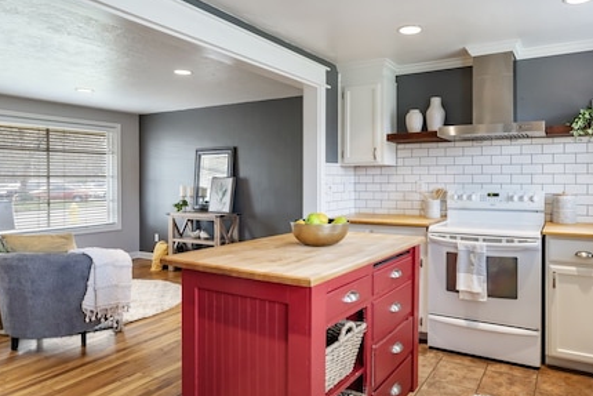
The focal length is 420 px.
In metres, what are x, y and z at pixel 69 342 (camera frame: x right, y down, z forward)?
(-1.74, 1.12, 3.63)

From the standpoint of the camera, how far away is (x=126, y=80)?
4609 millimetres

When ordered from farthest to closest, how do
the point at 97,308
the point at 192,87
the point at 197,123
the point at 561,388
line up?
the point at 197,123
the point at 192,87
the point at 97,308
the point at 561,388

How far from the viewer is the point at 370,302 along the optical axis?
184cm

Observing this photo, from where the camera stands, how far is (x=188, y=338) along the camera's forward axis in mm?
1750

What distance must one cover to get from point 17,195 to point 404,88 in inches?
200

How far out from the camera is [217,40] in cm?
256

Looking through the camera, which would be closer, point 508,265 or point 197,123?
point 508,265

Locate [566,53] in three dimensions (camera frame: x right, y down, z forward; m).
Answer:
(2.09, -1.12, 2.99)

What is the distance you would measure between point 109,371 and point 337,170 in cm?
228

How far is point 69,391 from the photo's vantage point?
110 inches

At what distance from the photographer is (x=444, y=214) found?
11.8 ft

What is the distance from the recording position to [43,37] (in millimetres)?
3287

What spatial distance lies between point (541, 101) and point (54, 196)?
6140mm

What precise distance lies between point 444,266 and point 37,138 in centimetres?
558

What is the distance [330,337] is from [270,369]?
15.2 inches

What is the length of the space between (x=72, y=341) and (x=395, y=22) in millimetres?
3449

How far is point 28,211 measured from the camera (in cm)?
599

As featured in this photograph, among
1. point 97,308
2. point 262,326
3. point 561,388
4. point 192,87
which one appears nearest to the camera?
point 262,326

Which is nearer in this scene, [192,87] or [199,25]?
[199,25]

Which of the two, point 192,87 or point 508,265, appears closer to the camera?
point 508,265

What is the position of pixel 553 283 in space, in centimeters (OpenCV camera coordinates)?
(168, 56, 260)

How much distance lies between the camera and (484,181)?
3.42m
